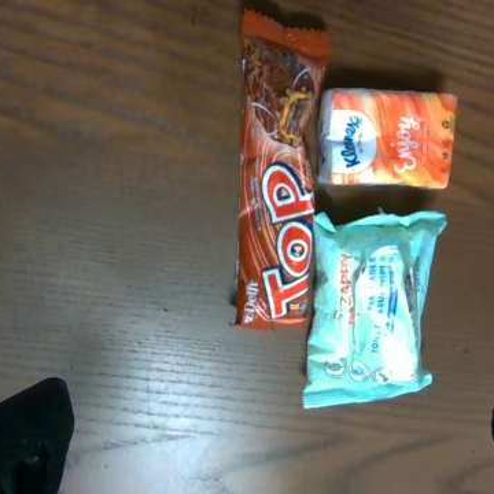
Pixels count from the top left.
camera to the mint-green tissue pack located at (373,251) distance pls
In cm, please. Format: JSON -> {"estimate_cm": 25.5}
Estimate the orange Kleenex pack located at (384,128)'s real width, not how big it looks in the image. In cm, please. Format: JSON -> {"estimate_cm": 5.0}
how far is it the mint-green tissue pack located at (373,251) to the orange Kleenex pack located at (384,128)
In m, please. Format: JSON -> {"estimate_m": 0.069}
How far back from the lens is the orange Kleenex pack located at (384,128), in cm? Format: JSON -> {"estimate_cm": 24.3}
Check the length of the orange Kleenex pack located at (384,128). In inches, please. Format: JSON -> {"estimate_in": 3.0}
